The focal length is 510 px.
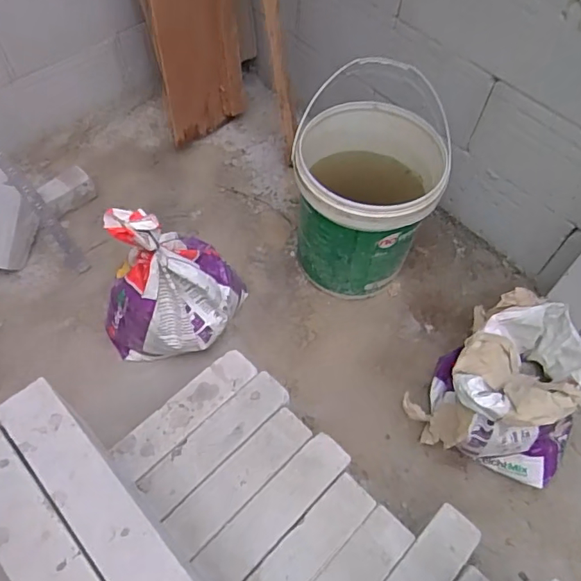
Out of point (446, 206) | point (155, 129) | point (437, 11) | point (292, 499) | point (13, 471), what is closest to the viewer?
point (13, 471)

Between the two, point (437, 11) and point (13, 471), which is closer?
point (13, 471)

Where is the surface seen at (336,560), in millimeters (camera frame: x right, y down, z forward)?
(70, 409, 778)

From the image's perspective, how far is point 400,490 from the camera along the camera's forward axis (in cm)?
101.1

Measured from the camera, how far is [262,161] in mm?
1447

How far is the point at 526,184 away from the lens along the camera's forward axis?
3.622 feet

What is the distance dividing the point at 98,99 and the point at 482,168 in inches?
41.22

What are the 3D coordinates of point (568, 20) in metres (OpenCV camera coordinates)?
(0.471, -0.458, 0.870)

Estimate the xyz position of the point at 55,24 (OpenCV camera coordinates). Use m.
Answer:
(-0.589, -0.666, 1.287)

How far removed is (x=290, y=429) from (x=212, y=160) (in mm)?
862

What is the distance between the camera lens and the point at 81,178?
133.6cm

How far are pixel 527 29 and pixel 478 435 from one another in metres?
0.740

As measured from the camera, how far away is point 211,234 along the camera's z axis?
1.331 metres

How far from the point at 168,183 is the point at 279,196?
0.319 meters

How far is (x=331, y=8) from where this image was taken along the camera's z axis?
3.871 ft

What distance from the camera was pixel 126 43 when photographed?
54.50 inches

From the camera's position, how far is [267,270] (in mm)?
1285

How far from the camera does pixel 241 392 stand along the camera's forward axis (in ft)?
3.025

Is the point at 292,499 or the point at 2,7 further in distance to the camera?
the point at 2,7

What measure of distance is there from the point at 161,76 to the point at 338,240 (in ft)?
2.650

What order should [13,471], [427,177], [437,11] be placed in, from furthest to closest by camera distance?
[427,177] → [437,11] → [13,471]

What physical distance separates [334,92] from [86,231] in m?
0.747
